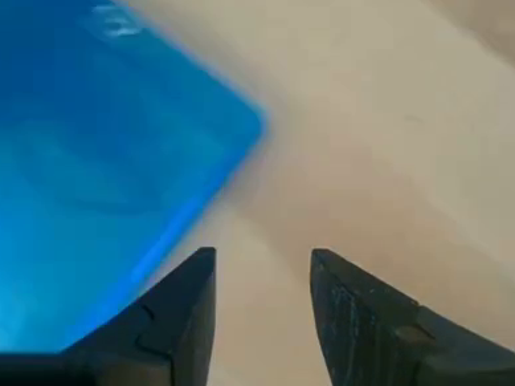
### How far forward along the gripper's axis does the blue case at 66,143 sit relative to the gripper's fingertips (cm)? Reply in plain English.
In the gripper's forward direction, the gap from the tips to the blue case at 66,143 measures 6.5 centimeters.

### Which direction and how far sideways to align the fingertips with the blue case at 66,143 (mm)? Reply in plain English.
In the left-right direction, the blue case at 66,143 is displaced from the claw by 71 millimeters left.

